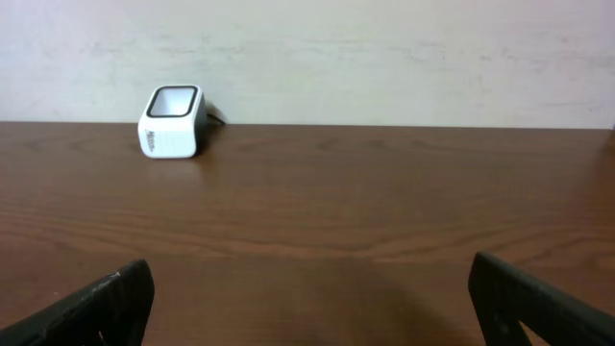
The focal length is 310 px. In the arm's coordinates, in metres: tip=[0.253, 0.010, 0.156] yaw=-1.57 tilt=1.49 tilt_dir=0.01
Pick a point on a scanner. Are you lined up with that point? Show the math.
Scanner: pixel (173, 121)
Spot straight below the gripper: below the picture
Gap right in the picture ~ -0.206 m
Gap up in the picture ~ 0.380 m
Picture right, in the arm's axes = (cos(yaw), sin(yaw)) = (cos(-1.57), sin(-1.57)) = (0.001, -1.000)
Picture up, in the arm's axes = (-sin(yaw), cos(yaw)) = (1.000, 0.001)
Move = gap right * picture right + gap up * picture up = -0.206 * (0.001, -1.000) + 0.380 * (1.000, 0.001) = (0.380, 0.206) m
Goal = tip + move = (0.253, 0.010) + (0.380, 0.206) = (0.633, 0.216) m
Length of the move = sqrt(0.380**2 + 0.206**2) = 0.432 m
Lined up (within 0.02 m)? 0.432 >= 0.02, so no
